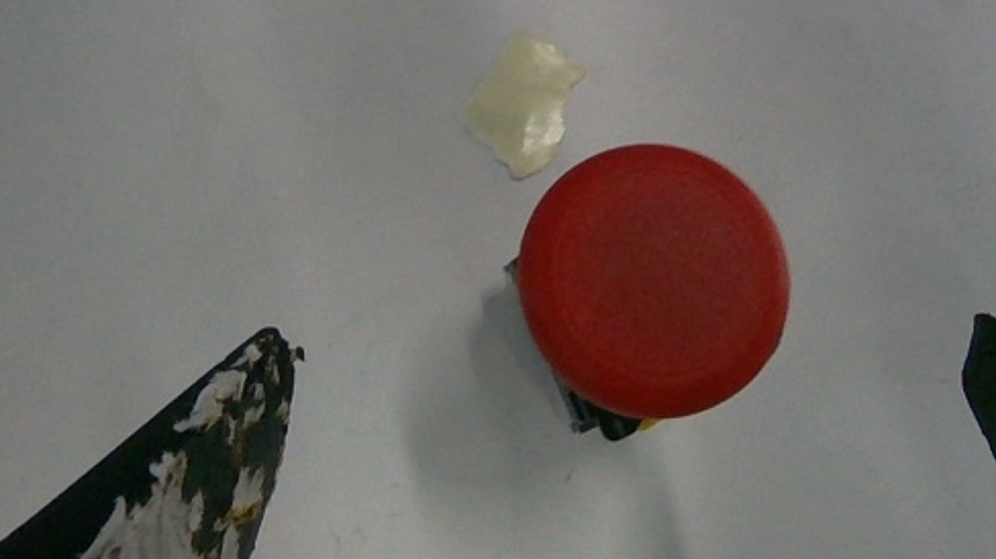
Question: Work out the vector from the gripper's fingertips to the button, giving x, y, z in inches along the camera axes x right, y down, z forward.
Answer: (0.1, -0.3, 0.3)

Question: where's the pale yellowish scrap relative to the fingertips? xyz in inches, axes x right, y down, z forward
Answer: (-0.7, -1.5, 3.6)

